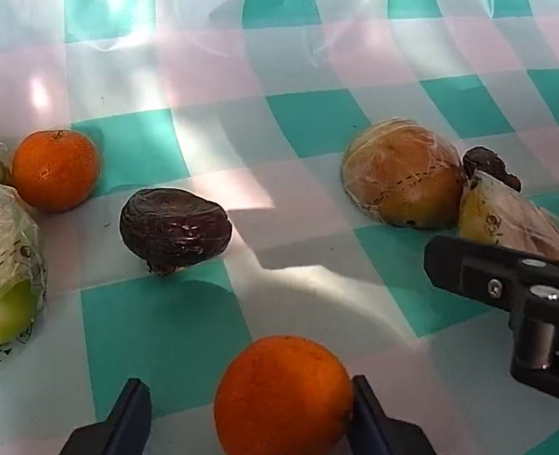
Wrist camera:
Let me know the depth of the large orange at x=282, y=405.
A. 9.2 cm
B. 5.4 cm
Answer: A
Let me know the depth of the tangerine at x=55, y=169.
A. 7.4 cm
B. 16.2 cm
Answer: B
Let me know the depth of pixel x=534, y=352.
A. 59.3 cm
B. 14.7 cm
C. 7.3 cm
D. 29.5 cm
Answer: C
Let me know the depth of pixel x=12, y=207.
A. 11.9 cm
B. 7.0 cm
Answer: A
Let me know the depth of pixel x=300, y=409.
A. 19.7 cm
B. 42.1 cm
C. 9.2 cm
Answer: C
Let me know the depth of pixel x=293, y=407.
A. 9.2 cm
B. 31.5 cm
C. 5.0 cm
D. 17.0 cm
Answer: A
